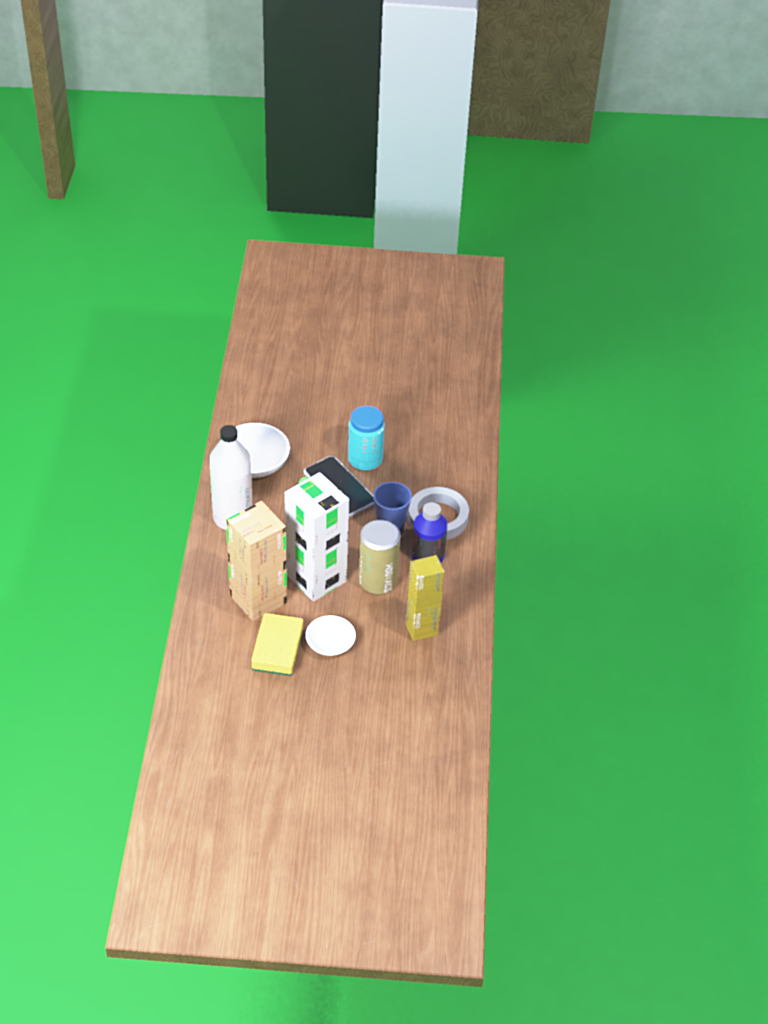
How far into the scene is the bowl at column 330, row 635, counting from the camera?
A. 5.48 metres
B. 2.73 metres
B.
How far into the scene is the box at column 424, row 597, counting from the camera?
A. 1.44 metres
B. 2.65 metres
B.
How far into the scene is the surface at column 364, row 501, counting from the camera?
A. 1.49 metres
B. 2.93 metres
B.
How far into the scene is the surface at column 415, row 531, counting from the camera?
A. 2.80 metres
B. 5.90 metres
A.
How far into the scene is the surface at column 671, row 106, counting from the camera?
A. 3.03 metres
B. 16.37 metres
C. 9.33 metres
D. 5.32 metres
D.
